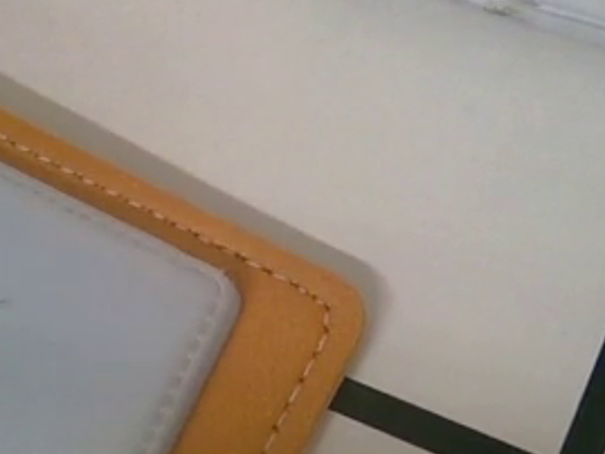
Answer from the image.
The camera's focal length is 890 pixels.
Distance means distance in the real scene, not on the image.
As the crow flies, the spot at (61, 176) to the spot at (194, 297) is two centimetres.
From where the picture was taken, the spot at (5, 432) is about ten centimetres away.
Measured from the camera, the spot at (372, 34) is eleven centimetres away.
